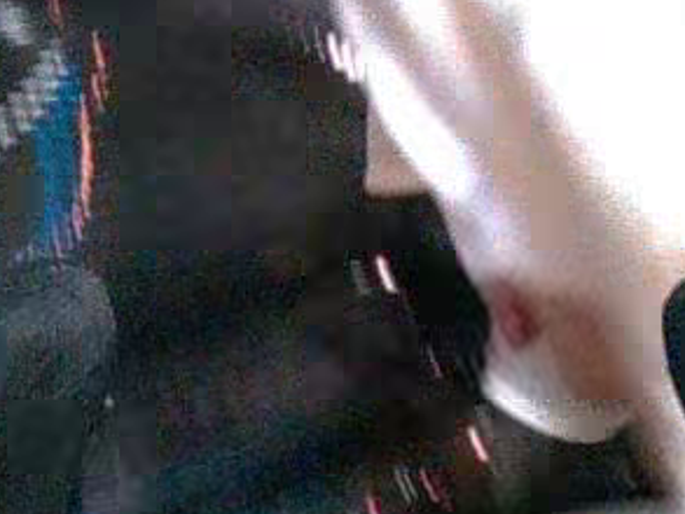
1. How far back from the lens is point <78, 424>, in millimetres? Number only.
92
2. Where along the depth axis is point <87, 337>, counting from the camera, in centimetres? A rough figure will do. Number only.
9
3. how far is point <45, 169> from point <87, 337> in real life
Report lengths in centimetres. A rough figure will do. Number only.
47
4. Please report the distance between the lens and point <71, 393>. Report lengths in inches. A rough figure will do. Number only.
3
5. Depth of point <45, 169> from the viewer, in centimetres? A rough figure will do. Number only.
53
